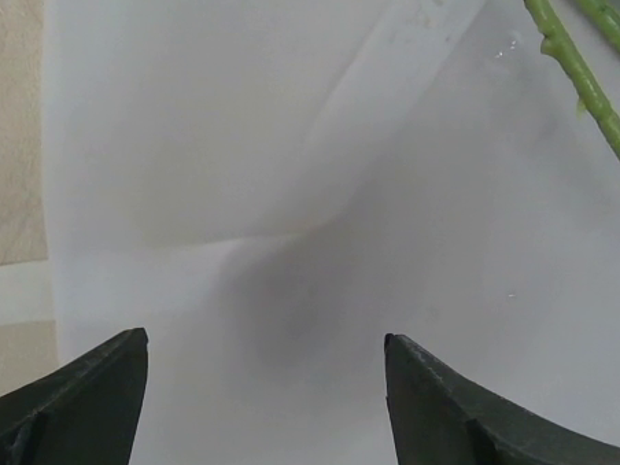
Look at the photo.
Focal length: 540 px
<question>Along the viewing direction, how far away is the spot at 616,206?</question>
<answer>17.3 centimeters, roughly.</answer>
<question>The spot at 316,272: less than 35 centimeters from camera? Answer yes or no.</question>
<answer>Yes.</answer>
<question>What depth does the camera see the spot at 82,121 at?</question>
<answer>It's roughly 19.0 centimeters from the lens.</answer>
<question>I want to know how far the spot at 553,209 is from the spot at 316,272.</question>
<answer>I get 8.1 centimeters.</answer>
